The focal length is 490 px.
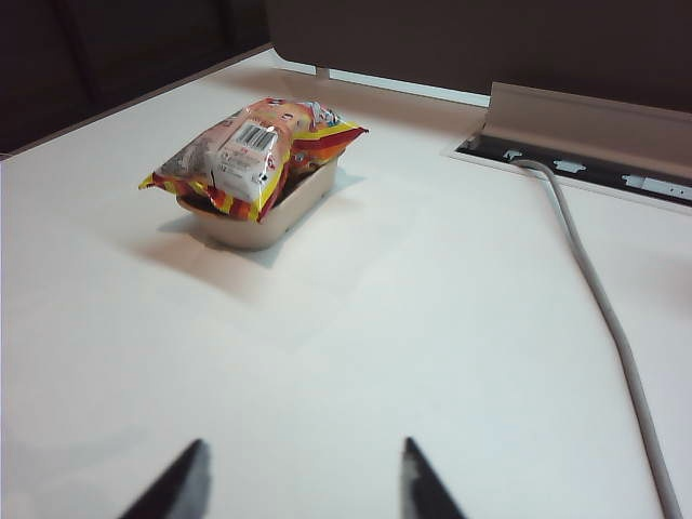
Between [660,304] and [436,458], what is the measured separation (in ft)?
0.74

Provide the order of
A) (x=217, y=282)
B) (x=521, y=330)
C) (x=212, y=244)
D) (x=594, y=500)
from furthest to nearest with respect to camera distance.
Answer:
(x=212, y=244), (x=217, y=282), (x=521, y=330), (x=594, y=500)

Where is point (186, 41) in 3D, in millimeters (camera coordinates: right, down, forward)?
(-1068, -1394, 3186)

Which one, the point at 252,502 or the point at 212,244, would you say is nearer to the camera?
the point at 252,502

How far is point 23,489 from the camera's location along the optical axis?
0.29m

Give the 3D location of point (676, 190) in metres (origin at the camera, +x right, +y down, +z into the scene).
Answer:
(0.336, -0.069, 0.512)

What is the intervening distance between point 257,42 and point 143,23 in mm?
867

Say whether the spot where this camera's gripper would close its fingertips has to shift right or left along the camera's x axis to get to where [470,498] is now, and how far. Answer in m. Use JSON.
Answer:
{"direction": "right", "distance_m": 0.075}

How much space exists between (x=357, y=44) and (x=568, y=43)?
1.012 feet

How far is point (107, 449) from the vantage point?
0.31 metres

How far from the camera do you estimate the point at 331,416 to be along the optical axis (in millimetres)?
323

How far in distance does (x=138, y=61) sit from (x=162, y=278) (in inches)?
116.71

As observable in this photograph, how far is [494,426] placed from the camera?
31.0 cm

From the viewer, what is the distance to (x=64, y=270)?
1.524 feet

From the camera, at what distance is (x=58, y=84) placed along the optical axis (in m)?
2.57

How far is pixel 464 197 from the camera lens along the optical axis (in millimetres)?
525

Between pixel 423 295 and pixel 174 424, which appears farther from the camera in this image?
pixel 423 295

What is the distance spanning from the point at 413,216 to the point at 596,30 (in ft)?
1.00

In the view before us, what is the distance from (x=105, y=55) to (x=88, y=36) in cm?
12.8

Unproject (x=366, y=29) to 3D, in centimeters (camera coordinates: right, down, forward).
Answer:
(2.0, -33.7, 72.8)

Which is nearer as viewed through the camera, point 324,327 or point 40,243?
point 324,327

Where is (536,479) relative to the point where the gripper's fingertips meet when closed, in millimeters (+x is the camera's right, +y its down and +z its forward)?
(114, 89, 186)

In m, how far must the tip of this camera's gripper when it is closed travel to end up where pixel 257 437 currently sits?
0.24

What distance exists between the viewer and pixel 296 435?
0.31 m

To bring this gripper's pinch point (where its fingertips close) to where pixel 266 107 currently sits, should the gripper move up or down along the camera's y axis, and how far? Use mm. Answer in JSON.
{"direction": "up", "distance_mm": 172}

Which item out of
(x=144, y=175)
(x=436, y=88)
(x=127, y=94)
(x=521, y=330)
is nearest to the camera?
(x=521, y=330)

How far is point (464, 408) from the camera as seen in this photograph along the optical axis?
32.2 cm
